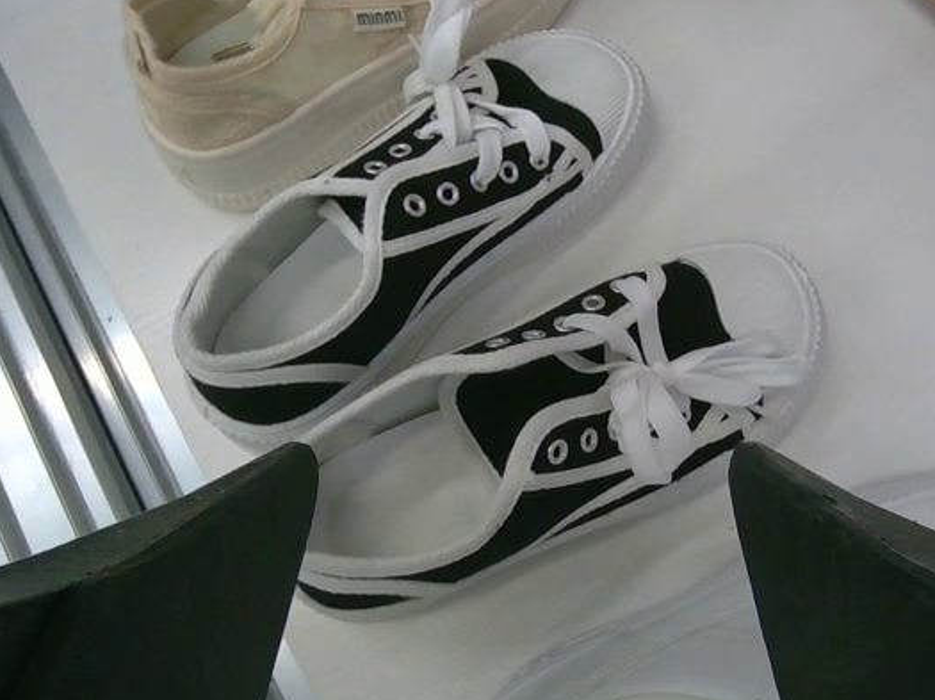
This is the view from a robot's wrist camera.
If someone accidentally deleted half the image and the beige shoe at 271,54 survived, which half went, right or left?
Answer: right
Which direction of camera yaw, left or right, would bring the beige shoe at 271,54 closer to the middle of the image?
Answer: left
